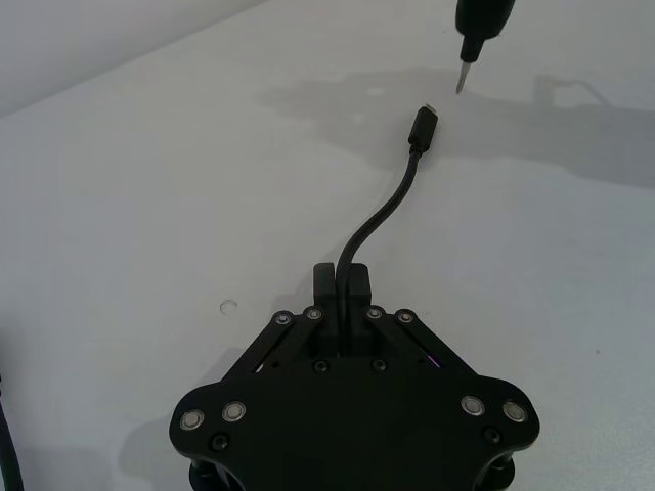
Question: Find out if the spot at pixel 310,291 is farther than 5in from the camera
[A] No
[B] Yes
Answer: B

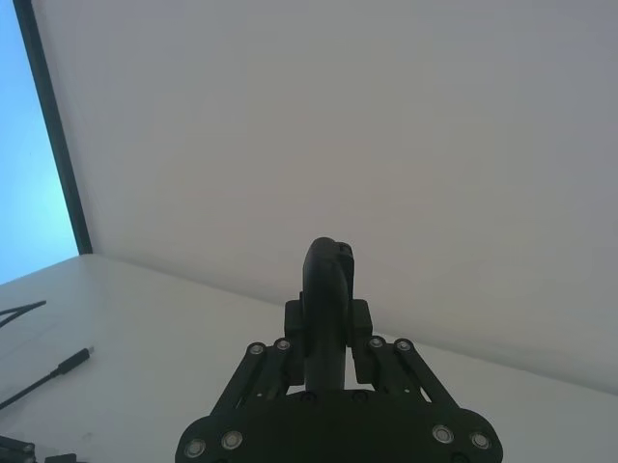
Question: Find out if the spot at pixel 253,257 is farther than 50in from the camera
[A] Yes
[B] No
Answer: B

